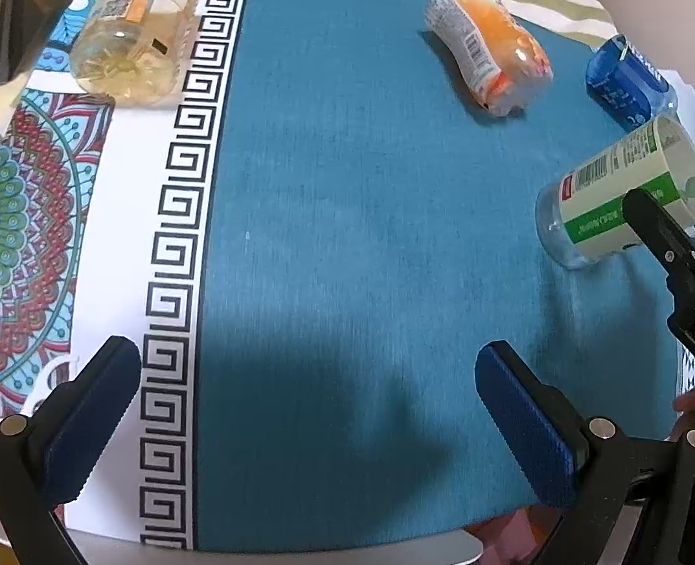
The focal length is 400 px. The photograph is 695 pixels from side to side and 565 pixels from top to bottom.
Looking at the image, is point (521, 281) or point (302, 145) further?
point (521, 281)

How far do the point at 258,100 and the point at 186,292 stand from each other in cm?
11.4

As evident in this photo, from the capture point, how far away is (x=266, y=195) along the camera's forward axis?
0.643ft

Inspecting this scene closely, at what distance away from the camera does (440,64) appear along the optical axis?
24.6cm

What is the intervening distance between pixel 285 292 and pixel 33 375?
0.135m

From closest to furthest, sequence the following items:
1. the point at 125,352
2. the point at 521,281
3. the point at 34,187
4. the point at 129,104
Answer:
the point at 125,352, the point at 34,187, the point at 129,104, the point at 521,281

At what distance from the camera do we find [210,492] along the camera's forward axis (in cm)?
16.2

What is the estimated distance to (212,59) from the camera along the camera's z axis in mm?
200

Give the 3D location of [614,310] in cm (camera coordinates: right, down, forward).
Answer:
(20.1, 2.8, 25.2)

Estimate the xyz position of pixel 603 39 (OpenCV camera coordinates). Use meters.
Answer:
(0.552, -0.471, 0.588)

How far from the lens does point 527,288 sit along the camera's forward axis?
0.231 metres

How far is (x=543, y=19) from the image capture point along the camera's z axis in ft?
1.906

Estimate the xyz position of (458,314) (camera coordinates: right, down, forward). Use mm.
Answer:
(61, 18, 214)

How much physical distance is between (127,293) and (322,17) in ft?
0.701

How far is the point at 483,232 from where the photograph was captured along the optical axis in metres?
0.228

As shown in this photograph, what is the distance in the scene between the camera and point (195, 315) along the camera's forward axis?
0.176m

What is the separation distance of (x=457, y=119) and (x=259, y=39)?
13.8cm

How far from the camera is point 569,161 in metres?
0.266

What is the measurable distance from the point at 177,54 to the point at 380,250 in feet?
0.475

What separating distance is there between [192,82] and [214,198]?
0.075 m

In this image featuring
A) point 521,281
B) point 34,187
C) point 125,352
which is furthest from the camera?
point 521,281

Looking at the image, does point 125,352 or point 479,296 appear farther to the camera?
point 479,296

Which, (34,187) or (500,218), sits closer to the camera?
(34,187)
